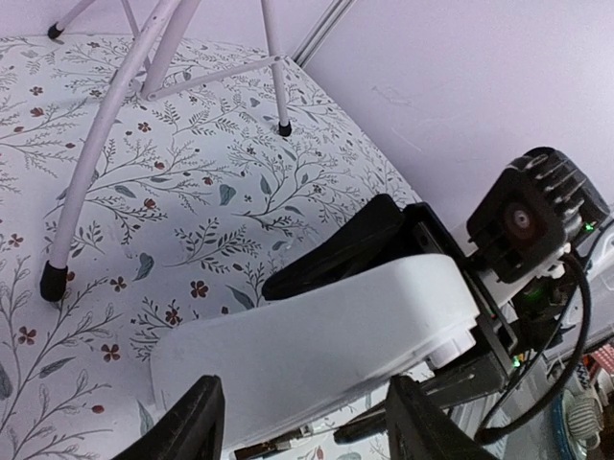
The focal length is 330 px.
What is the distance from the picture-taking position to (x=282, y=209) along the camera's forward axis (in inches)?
15.20

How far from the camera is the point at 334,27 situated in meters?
0.71

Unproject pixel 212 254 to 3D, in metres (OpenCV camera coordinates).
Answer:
(-0.084, 0.026, 0.293)

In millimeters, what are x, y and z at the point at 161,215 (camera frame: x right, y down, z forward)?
(-131, -10, 282)

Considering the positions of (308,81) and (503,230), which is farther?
(308,81)

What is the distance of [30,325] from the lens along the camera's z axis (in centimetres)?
16.1

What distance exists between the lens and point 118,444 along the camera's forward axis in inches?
6.10

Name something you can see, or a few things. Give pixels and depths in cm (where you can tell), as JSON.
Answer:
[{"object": "metronome", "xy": [317, 345]}, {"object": "tripod leg", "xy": [113, 98], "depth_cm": 16.9}]

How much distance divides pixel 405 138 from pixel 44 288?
2.371 ft

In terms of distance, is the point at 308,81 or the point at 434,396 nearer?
the point at 434,396

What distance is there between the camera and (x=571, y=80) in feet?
1.49

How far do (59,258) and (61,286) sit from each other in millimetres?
21

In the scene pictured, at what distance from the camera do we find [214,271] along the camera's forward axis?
28.3 cm

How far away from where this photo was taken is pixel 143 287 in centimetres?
23.3

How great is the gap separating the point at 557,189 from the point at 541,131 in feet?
2.04

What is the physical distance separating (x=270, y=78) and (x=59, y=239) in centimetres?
52.8

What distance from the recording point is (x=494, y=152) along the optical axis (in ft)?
1.98

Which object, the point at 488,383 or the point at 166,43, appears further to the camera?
the point at 166,43
